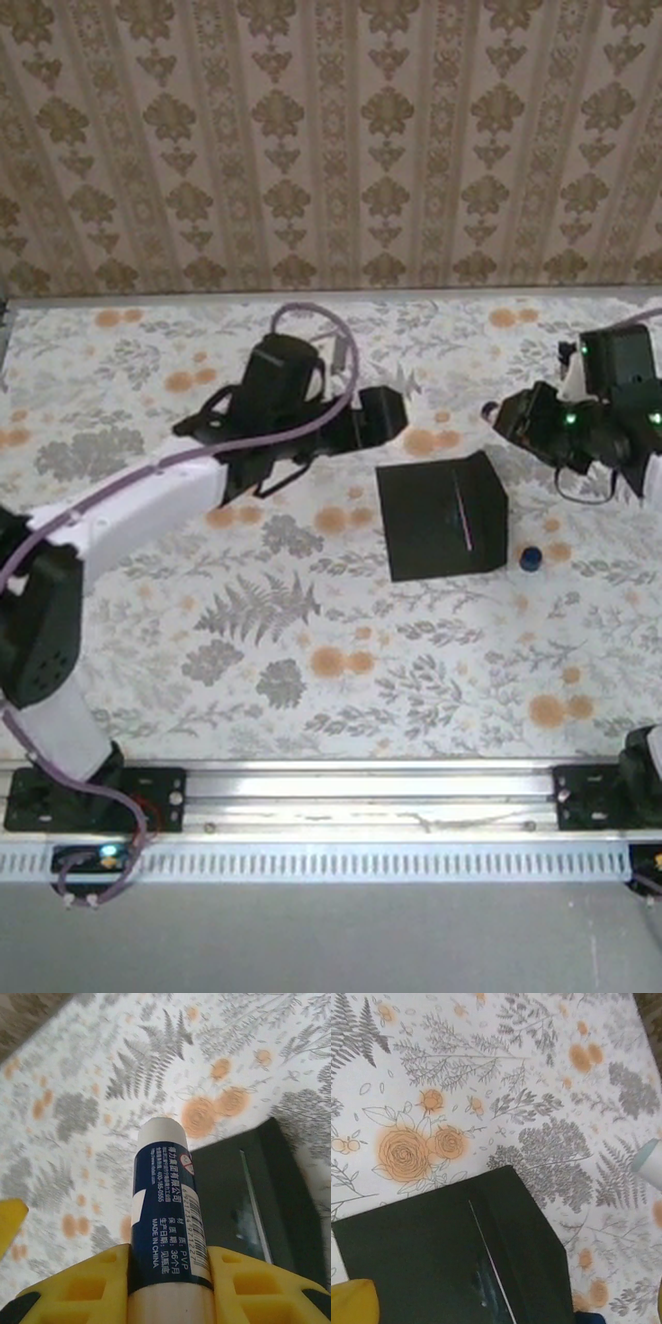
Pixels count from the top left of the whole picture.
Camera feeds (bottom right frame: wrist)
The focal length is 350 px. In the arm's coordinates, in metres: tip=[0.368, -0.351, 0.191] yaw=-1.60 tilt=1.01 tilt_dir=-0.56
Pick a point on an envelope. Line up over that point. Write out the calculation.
Envelope: at (443, 1282)
Spot straight below the gripper: (343, 1298)
Gap right in the image ≈ 0.069 m
Gap up in the image ≈ 0.011 m
Image right, in the arm's axes = (cos(yaw), sin(yaw)) = (cos(-1.60), sin(-1.60)) = (-0.029, -1.000)
Image up, in the arm's axes = (-sin(yaw), cos(yaw)) = (1.000, -0.029)
Move = gap right × image right + gap up × image up = 0.069 × (-0.029, -1.000) + 0.011 × (1.000, -0.029) = (0.009, -0.069) m
New position = tip + move = (0.368, -0.351) + (0.009, -0.069) = (0.377, -0.420) m
Distance to move = √(0.009² + (-0.069)²) = 0.070 m
Lined up to begin with (within 0.02 m)? 0.070 ≥ 0.02, so no
